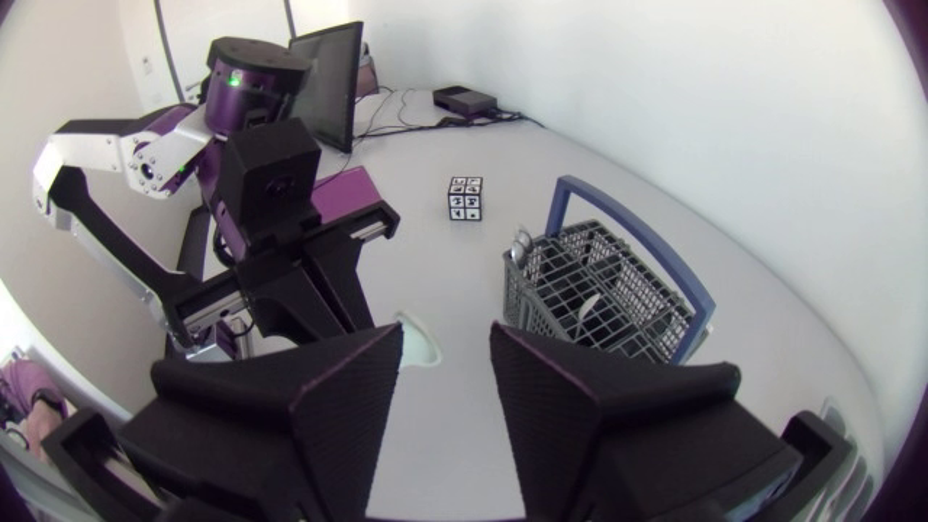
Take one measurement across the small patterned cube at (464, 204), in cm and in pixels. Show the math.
Physical size ≈ 8.2 cm
Edge pixels: (464, 177), (464, 221)
Size in pixels = 221 - 177 = 44 px
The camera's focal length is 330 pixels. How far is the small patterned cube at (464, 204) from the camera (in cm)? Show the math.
Depth = focal length · physical size / size in pixels = 330 · 8.2 / 44 = 61.5 cm
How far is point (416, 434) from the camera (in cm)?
34.0
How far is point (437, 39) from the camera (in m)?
1.242
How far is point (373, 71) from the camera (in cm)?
202.6
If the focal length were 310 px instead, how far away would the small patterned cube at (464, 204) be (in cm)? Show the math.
Depth = focal length · physical size / size in pixels = 310 · 8.2 / 44 = 57.8 cm
